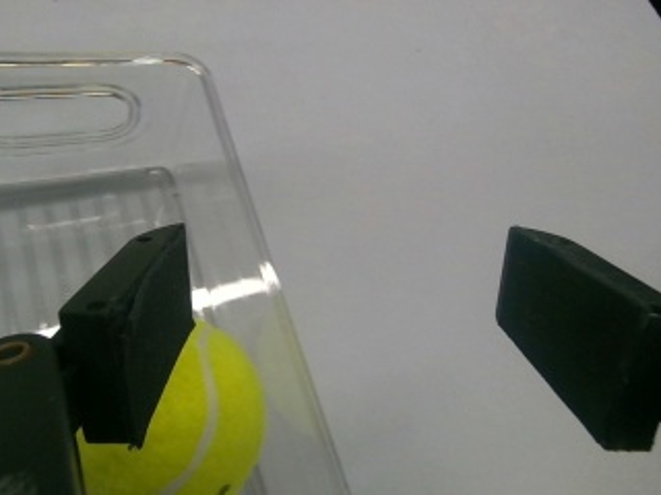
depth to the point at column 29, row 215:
185 mm
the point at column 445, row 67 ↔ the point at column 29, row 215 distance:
286 mm
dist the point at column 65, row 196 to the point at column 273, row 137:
112 mm
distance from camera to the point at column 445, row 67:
334 mm
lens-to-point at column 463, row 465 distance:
227 mm
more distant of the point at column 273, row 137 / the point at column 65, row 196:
The point at column 273, row 137
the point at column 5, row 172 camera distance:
183 mm
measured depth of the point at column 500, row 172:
318 mm
